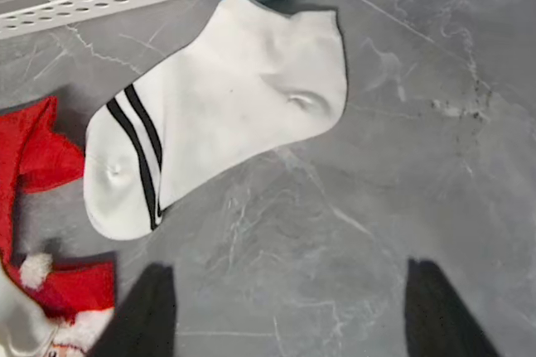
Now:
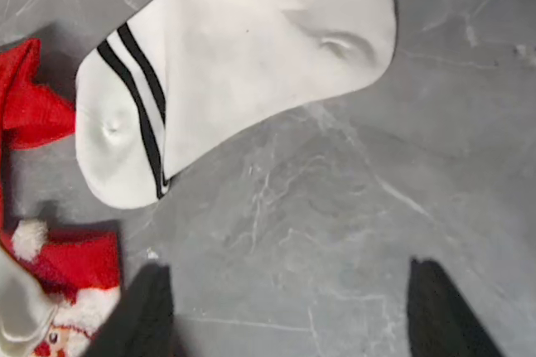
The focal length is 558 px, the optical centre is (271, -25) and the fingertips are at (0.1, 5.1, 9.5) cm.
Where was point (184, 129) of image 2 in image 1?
[177, 170]
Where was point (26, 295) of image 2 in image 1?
[30, 318]
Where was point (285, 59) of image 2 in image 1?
[261, 112]
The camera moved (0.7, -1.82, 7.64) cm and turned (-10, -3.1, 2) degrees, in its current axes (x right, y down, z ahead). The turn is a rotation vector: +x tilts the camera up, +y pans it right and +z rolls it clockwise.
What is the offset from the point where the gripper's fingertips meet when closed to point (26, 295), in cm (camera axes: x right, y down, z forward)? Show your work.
Match in image 1: (30, 318)
Lens distortion: small
Without the rotation = (30, 318) rotated by (10, 3.1, -2) degrees = (93, 197)
Disparity in y = 197 - 295 = -98 px
Pixels from centre = 197 - (-25) = 222 px
Depth = (focal length * move down - pixels from centre * move ahead) / disparity = (558 * (-1.82) - 222 * 7.64) / (-98) = (-1015.56 - 1696.08) / (-98) = -2711.64 / (-98) = 27.7 cm
Right of the camera ~ -12.4 cm
Down from the camera ~ 14.9 cm
Offset = (right, down, depth) - fingertips = (-12.4, 14.9, 27.7) - (0.1, 5.1, 9.5) = (-12.5, 9.8, 18.2) cm
Between the fingers? no
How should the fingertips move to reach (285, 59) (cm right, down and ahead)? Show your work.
Match in image 1: (261, 112)
Lens distortion: small, but non-square pixels can throw off triangulation
Depth by eye ~ 24.9 cm
Right of the camera ~ 0.6 cm
Down from the camera ~ 3.5 cm
Offset = (right, down, depth) - fingertips = (0.6, 3.5, 24.9) - (0.1, 5.1, 9.5) = (0.5, -1.6, 15.4) cm
Between the fingers? no
